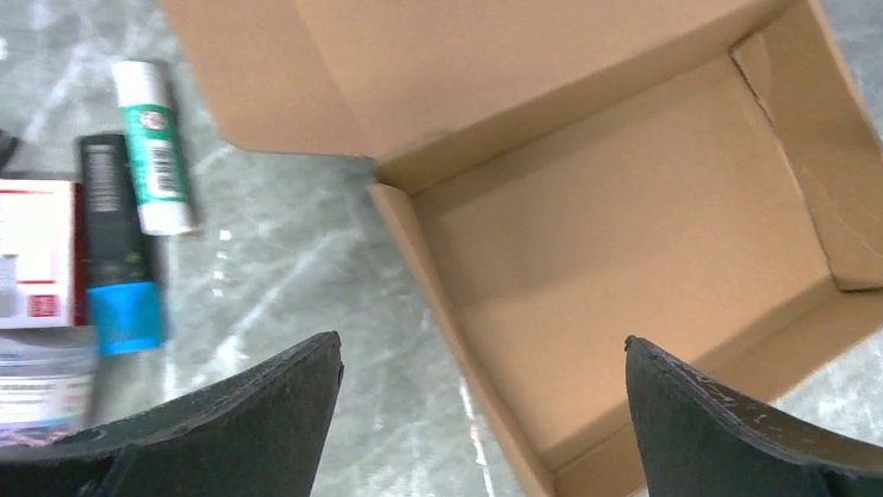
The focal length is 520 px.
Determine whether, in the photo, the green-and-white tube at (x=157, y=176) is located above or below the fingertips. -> The green-and-white tube at (x=157, y=176) appears above the fingertips in the photo.
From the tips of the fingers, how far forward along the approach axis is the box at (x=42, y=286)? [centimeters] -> About 6.3 centimeters, forward only.
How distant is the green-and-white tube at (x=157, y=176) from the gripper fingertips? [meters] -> 0.194 meters, roughly.
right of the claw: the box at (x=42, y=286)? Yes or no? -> no
